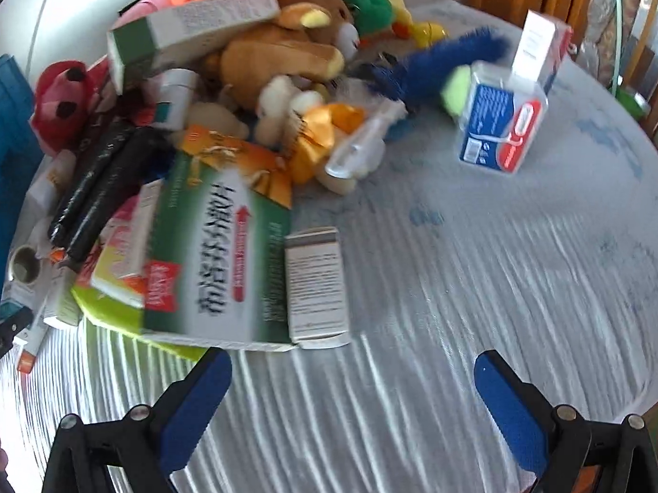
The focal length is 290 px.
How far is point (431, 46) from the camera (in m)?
0.240
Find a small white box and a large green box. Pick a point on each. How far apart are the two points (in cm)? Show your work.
Small white box: pixel (315, 288), depth ≈ 15.3 cm
Large green box: pixel (223, 269), depth ≈ 14.3 cm
Offset in the image plane ≈ 4.9 cm
Depth offset = 15.3 − 14.3 = 1.0 cm
Straight-line distance = √(offset in the image plane² + depth offset²) = √(4.9² + 1.0²) = 5.0 cm
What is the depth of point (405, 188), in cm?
21.5
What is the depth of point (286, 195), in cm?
19.7
